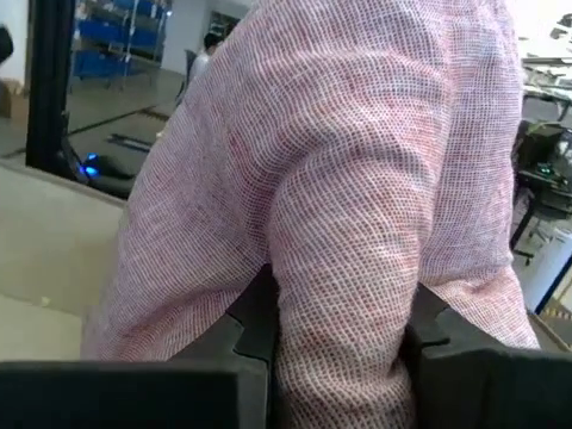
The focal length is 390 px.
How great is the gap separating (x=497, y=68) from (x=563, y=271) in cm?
234.0

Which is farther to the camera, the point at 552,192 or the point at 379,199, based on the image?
the point at 552,192

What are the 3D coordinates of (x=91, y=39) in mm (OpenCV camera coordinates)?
(-2093, -1874, 4061)

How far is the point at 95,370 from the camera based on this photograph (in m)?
0.034

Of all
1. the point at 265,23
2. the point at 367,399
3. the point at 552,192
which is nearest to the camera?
the point at 367,399

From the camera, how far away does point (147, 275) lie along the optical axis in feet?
0.388

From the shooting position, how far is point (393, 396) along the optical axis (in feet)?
0.227

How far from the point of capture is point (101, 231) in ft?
1.660

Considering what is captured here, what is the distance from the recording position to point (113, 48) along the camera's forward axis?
415.4cm

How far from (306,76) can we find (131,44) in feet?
15.712

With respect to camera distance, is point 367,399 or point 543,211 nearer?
point 367,399

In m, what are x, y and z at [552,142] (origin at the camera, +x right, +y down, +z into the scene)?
(2.662, -0.721, 3.930)

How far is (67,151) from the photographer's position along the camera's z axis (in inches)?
21.02

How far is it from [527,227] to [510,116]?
175.34 inches

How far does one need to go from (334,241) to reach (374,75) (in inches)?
1.52

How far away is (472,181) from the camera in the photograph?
0.109 m

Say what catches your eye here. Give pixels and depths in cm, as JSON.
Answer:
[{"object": "pink garment", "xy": [336, 286], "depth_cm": 7.4}]

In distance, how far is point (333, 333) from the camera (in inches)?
2.81
